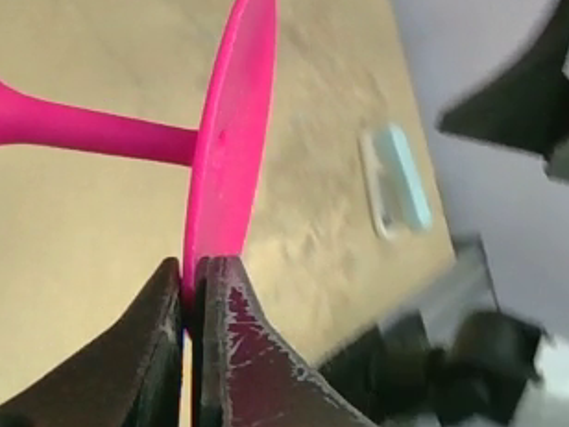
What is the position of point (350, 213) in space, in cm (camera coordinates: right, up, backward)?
(6.1, 0.2, -75.9)

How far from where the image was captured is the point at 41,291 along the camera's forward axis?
1.536ft

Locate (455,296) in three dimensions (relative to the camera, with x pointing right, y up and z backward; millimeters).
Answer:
(188, -90, -904)

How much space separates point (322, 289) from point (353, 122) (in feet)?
0.591

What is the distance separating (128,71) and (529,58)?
0.876 feet

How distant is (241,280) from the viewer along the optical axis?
0.131 meters

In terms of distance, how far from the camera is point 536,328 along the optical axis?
0.668 meters

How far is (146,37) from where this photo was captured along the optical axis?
56.7 cm

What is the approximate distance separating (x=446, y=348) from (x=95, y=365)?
62.0 cm

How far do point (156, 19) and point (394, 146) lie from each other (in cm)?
29.3

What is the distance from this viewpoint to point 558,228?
0.912m

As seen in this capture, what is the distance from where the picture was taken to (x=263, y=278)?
0.641 m

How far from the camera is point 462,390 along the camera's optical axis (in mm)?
642

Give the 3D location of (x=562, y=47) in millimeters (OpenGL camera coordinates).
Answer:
(163, 98, -465)

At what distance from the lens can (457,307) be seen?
0.907 meters

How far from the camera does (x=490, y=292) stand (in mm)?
976

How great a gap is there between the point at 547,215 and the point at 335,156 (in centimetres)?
30.2
